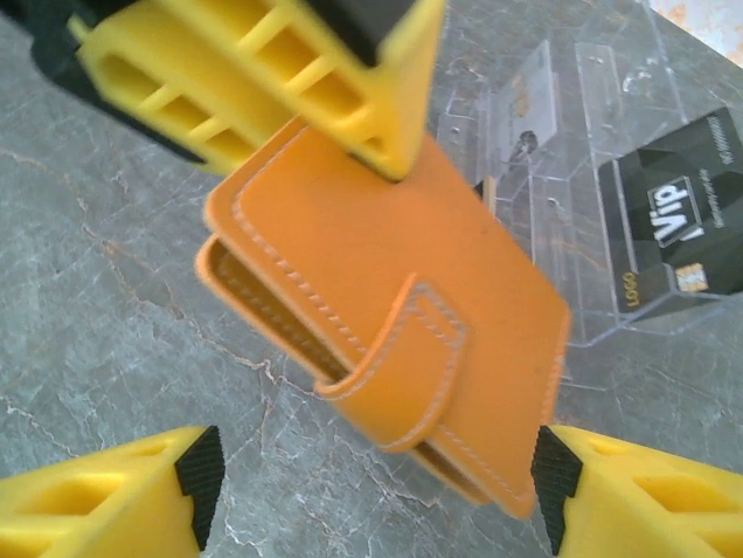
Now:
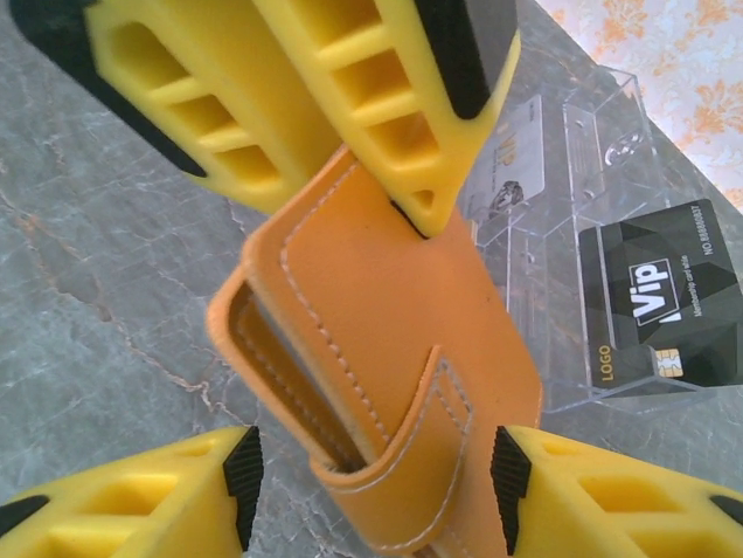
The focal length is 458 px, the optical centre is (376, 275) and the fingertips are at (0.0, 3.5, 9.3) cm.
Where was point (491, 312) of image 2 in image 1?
[489, 245]
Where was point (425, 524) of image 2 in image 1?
[415, 422]
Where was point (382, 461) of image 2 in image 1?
[359, 368]
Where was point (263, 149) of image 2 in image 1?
[233, 130]
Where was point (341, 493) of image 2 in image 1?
[335, 399]
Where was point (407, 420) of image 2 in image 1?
[382, 335]
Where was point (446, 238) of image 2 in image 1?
[422, 180]
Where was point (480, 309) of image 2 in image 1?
[474, 241]
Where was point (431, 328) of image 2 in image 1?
[407, 258]
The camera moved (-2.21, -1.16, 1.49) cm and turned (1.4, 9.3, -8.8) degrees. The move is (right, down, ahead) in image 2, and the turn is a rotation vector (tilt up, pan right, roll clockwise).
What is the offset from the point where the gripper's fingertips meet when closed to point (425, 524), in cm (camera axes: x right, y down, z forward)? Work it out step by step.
In image 1: (415, 422)
Lens distortion: small
Corrected for the turn = (415, 422) rotated by (-1.4, -9.3, 8.8) degrees = (317, 434)
Disparity in x = 317 − 425 = -108 px
Pixels from centre = 317 − 376 = -59 px
Depth = (focal length × move right − pixels from centre × move ahead) ÷ disparity = (458 × (-2.21) − (-59) × 1.49) ÷ (-108) = (-1012.18 − (-87.91)) ÷ (-108) = -924.27 ÷ (-108) = 8.6 cm
Right of the camera = (x − centre x) × depth ÷ focal length = (425 − 376) × 8.6 ÷ 458 = 0.9 cm
Down from the camera = (y − centre y) × depth ÷ focal length = (524 − 275) × 8.6 ÷ 458 = 4.7 cm
Offset = (right, down, depth) − fingertips = (0.9, 4.7, 8.6) − (0.0, 3.5, 9.3) = (0.9, 1.2, -0.7) cm
Would closing now pinch that exact spot? yes
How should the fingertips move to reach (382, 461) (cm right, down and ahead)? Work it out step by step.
In image 1: (359, 368)
Lens distortion: small
Corrected for the turn = (359, 368) rotated by (-1.4, -9.3, 8.8) degrees = (268, 372)
Disparity in x = 268 − 382 = -114 px
Pixels from centre = 268 − 376 = -108 px
Depth = (focal length × move right − pixels from centre × move ahead) ÷ disparity = (458 × (-2.21) − (-108) × 1.49) ÷ (-114) = (-1012.18 − (-160.92)) ÷ (-114) = -851.26 ÷ (-114) = 7.5 cm
Right of the camera = (x − centre x) × depth ÷ focal length = (382 − 376) × 7.5 ÷ 458 = 0.1 cm
Down from the camera = (y − centre y) × depth ÷ focal length = (461 − 275) × 7.5 ÷ 458 = 3.0 cm
Offset = (right, down, depth) − fingertips = (0.1, 3.0, 7.5) − (0.0, 3.5, 9.3) = (0.1, -0.5, -1.8) cm
Would closing now pinch that exact spot? maybe
